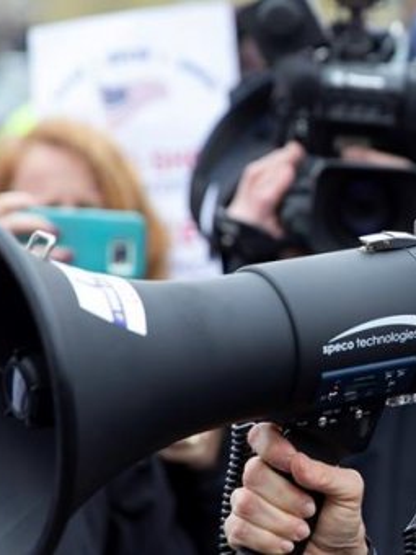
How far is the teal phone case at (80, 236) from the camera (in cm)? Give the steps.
Endpoints: (28, 211), (145, 220)
Actual span ≈ 24.6 cm
Span in the image = √((145 − 28)² + (220 − 211)²) = 117 px
Focal length ≈ 1780 px
Distance from the camera = focal length × actual span / span in the image = 1780 × 24.6 / 117 = 374.3 cm
